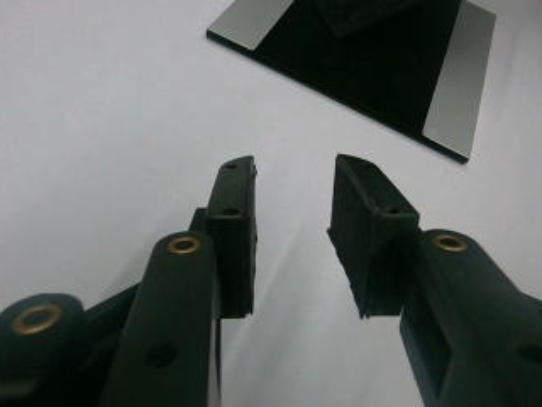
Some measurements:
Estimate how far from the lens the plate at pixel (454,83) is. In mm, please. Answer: 236
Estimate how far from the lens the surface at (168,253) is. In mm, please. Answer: 75
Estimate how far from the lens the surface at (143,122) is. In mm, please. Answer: 170
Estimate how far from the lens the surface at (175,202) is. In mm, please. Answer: 153
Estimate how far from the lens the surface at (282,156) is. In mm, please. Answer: 177
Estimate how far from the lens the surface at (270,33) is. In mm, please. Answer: 219
